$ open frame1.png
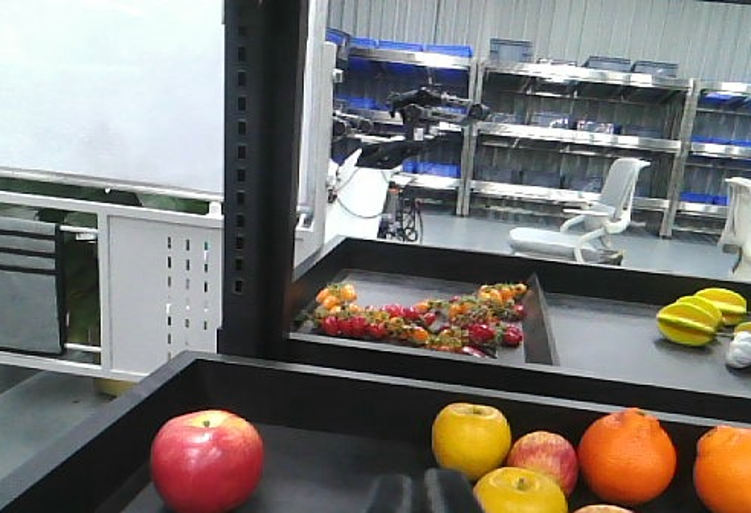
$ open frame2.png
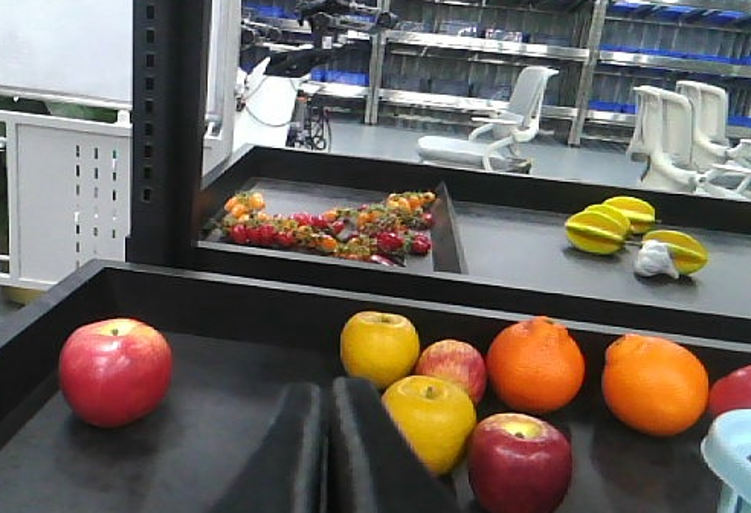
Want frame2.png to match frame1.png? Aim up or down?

Up

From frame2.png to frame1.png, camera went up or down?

Up

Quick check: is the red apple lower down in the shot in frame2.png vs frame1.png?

No

